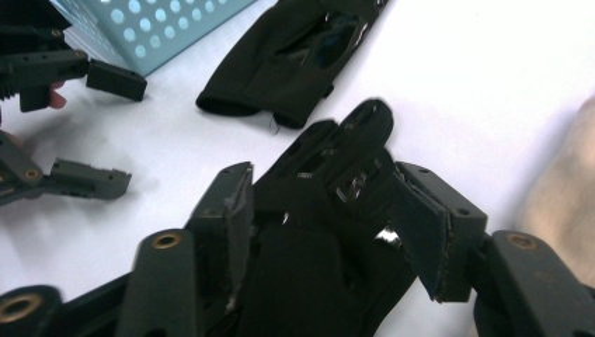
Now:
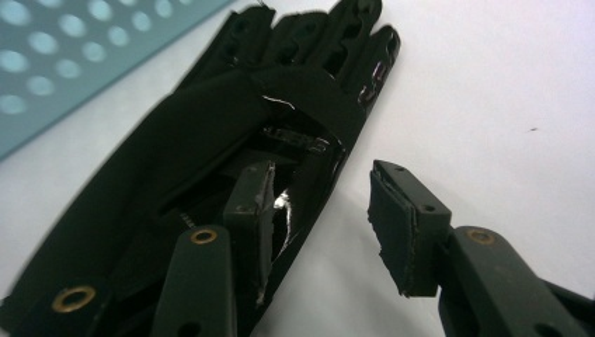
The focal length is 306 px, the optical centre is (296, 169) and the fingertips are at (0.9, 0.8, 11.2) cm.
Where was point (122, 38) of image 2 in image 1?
[211, 8]
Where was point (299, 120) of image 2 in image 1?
[344, 12]
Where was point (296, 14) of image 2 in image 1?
out of view
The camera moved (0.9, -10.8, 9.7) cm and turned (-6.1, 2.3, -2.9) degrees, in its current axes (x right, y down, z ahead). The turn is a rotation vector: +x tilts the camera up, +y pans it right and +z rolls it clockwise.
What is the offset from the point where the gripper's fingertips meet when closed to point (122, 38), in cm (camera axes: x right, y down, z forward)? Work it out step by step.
Match in image 1: (211, 8)
Lens distortion: small
With the camera's turn undone = (211, 8) rotated by (6.1, -2.3, 2.9) degrees = (201, -43)
Parallax in y = -43 − 38 = -81 px
Pixels from centre = -43 − 169 = -212 px
Depth = (focal length × move down − pixels from centre × move ahead) ÷ parallax = (306 × (-10.8) − (-212) × 9.7) ÷ (-81) = (-3304.8 − (-2056.4)) ÷ (-81) = -1248.4 ÷ (-81) = 15.4 cm
Right of the camera = (x − centre x) × depth ÷ focal length = (122 − 296) × 15.4 ÷ 306 = -8.8 cm
Down from the camera = (y − centre y) × depth ÷ focal length = (38 − 169) × 15.4 ÷ 306 = -6.6 cm
Offset = (right, down, depth) − fingertips = (-8.8, -6.6, 15.4) − (0.9, 0.8, 11.2) = (-9.7, -7.4, 4.2) cm
Between the fingers? no
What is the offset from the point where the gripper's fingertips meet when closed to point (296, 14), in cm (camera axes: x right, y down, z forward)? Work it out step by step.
Match in image 1: out of view, so can't triangulate
Depth ≈ 17.2 cm
Right of the camera = (x − centre x) × depth ÷ focal length = (296 − 296) × 17.2 ÷ 306 = 0.0 cm
Down from the camera = (y − centre y) × depth ÷ focal length = (14 − 169) × 17.2 ÷ 306 = -8.7 cm
Offset = (right, down, depth) − fingertips = (0.0, -8.7, 17.2) − (0.9, 0.8, 11.2) = (-0.9, -9.5, 6.0) cm
Between the fingers? no
